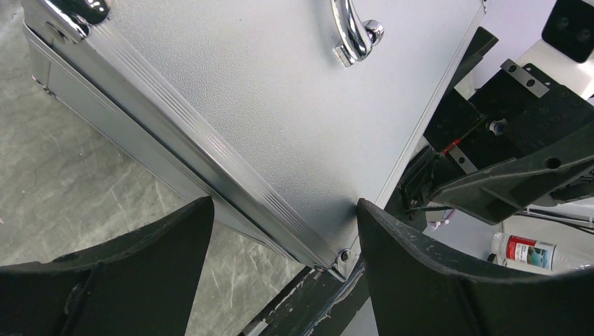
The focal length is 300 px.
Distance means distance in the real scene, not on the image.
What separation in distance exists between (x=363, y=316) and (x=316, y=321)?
0.321 ft

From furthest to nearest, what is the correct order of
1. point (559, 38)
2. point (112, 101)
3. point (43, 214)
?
point (559, 38) > point (43, 214) > point (112, 101)

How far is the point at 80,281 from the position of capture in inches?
2.31

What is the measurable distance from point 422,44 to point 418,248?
143 millimetres

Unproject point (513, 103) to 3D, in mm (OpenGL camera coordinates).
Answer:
(183, 56, -253)

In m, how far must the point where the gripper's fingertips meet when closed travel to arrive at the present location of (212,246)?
0.155

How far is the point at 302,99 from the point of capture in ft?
0.412

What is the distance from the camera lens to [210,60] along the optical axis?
0.335ft

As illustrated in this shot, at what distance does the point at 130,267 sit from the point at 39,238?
0.576ft

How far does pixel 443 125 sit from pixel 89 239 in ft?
1.018

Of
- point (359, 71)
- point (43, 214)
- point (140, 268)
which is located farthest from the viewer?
point (43, 214)

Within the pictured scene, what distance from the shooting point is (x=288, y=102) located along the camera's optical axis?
0.121 metres

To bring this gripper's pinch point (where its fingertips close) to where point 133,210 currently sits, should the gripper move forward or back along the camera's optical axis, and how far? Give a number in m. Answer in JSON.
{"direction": "forward", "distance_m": 0.082}

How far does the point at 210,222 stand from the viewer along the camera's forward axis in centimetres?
14.5

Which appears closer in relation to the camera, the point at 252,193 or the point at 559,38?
the point at 252,193

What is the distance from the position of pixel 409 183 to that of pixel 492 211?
0.798 ft

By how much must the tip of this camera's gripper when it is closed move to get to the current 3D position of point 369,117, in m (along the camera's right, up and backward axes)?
(0.043, 0.044, -0.004)

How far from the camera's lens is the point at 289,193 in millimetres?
123

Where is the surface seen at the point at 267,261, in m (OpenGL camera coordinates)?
(-0.030, -0.097, -0.319)

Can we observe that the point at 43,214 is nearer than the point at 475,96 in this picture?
Yes

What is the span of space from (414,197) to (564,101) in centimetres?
28.4

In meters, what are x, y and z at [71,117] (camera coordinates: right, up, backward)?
(-0.151, 0.036, -0.201)

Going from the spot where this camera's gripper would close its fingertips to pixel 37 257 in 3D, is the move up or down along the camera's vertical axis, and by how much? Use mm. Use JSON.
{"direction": "down", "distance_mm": 40}

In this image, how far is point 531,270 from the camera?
0.733m

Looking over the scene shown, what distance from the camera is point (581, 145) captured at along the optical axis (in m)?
0.194

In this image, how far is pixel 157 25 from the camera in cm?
9.2

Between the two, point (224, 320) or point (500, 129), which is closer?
point (500, 129)
